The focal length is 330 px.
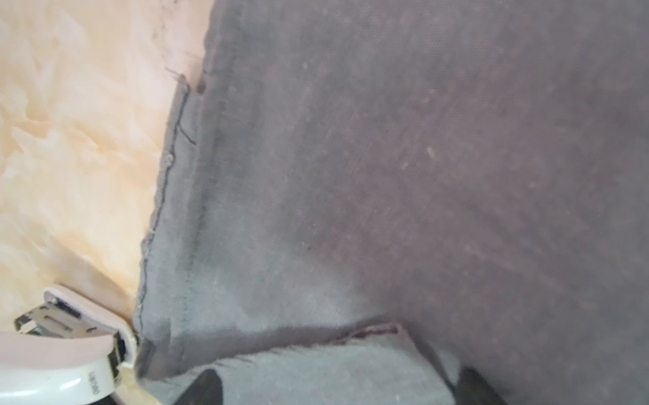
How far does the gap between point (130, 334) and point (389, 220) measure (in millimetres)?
133

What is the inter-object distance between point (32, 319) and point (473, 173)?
0.633 ft

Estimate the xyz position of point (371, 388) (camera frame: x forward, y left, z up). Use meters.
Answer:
(0.104, -0.015, -0.054)

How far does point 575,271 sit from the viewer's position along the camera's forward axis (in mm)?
72

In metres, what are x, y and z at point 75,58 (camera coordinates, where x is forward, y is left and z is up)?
(0.116, 0.084, 0.046)

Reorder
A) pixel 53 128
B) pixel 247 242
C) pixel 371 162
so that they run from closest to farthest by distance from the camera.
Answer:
pixel 371 162
pixel 247 242
pixel 53 128

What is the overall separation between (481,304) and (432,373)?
0.026 metres

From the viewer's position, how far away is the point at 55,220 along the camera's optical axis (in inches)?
6.04

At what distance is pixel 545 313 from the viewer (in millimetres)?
77

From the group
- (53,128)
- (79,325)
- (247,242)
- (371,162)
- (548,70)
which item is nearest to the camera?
(548,70)

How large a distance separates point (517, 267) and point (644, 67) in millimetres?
43

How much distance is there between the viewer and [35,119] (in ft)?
0.446

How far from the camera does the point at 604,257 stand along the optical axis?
0.228ft

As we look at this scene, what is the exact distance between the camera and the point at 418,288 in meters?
0.089

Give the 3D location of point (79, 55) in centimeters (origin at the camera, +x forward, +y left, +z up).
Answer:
(11.5, 8.2, 4.6)

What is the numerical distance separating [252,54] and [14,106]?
11.7 centimetres

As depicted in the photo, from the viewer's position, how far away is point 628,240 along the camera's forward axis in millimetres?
67

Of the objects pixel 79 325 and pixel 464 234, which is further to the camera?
pixel 79 325

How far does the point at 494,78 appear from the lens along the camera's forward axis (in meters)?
0.067

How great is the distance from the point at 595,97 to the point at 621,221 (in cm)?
2.5

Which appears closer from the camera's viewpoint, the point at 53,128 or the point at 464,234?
the point at 464,234

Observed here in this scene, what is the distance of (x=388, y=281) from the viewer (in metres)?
0.091
